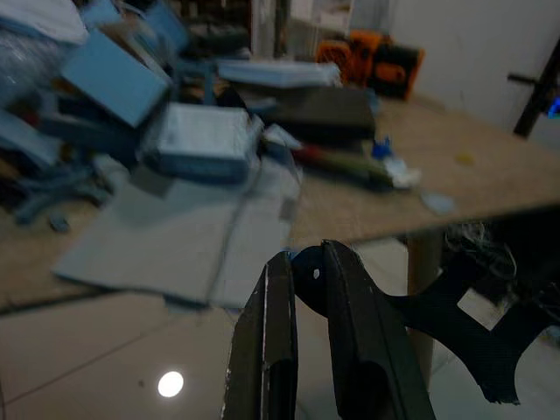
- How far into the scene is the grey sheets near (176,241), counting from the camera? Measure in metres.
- Seen from the camera, the grey sheets near (176,241) lies at a depth of 0.280 metres.
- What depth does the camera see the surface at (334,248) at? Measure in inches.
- The range from the camera to the surface at (334,248) is 3.9 inches.
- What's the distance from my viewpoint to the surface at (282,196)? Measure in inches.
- From the lens, the surface at (282,196) is about 13.6 inches away.
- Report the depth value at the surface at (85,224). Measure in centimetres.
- The depth of the surface at (85,224) is 28.5 centimetres.
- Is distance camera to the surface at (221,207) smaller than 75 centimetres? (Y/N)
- Y.
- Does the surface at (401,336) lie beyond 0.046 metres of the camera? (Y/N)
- Y.
